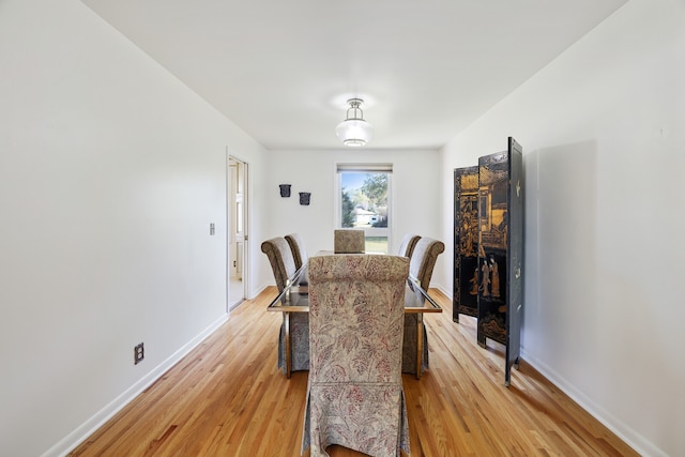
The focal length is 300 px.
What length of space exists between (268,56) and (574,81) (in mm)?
2096

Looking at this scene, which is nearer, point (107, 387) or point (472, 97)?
point (107, 387)

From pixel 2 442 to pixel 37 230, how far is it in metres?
0.90

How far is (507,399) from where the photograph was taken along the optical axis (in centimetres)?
201

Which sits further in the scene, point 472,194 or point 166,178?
point 472,194

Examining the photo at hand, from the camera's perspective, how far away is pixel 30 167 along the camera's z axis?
4.55 ft

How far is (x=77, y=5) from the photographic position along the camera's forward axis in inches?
63.6

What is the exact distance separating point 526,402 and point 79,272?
2778 mm

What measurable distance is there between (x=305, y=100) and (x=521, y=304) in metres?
2.70

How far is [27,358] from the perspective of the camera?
54.4 inches

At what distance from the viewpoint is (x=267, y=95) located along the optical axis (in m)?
2.88

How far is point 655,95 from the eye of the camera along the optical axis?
151 centimetres

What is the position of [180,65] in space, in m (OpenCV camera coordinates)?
(-1.24, -1.25, 2.33)

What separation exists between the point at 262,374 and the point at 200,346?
0.89m

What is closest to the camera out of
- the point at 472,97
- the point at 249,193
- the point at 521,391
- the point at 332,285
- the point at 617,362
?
the point at 332,285

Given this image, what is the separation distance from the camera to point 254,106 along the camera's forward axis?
317 centimetres

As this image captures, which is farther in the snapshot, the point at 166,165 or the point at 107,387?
the point at 166,165

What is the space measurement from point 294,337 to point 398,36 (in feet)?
7.28

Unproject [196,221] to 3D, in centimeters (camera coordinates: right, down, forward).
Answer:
(-140, -7, 292)

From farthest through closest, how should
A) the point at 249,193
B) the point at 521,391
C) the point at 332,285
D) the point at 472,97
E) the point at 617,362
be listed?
the point at 249,193 > the point at 472,97 > the point at 521,391 > the point at 617,362 > the point at 332,285

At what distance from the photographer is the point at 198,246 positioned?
296cm

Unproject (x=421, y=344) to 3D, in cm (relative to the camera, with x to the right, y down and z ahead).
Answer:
(58, 86, 225)

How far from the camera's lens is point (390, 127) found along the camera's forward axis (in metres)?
3.91
